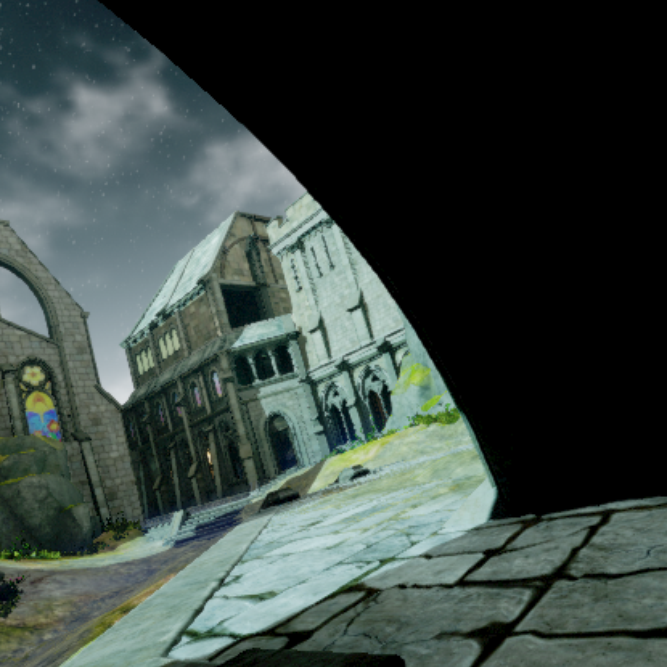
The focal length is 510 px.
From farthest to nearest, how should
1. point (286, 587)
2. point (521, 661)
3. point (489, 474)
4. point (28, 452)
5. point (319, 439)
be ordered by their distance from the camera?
1. point (319, 439)
2. point (28, 452)
3. point (489, 474)
4. point (286, 587)
5. point (521, 661)

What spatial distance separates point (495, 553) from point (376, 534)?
180cm

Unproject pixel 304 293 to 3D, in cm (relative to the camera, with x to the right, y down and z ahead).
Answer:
(-189, -251, 3383)

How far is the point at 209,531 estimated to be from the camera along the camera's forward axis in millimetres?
21235

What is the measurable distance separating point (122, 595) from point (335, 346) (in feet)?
63.5

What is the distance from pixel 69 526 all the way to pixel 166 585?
75.0 feet

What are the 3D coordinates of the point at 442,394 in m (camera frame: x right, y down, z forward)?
(5.06, 2.88, 23.70)

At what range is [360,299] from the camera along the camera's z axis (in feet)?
98.8

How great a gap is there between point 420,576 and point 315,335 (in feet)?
97.2

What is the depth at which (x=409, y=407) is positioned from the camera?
84.7ft

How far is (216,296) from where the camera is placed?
35529 millimetres

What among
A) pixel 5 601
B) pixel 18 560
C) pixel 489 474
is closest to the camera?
pixel 489 474

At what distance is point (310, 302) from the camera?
109ft

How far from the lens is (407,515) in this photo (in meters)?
5.04

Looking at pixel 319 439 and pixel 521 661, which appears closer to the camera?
pixel 521 661

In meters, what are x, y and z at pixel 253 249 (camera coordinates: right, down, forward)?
(-6.10, -6.20, 39.65)

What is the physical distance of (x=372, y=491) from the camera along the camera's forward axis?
918cm

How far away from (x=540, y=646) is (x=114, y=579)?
19.7 metres

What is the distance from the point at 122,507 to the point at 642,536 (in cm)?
3270

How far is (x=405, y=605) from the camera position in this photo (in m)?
2.26

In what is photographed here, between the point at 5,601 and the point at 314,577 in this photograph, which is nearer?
the point at 314,577

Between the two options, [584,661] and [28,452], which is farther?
[28,452]

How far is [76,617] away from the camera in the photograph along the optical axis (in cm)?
1367
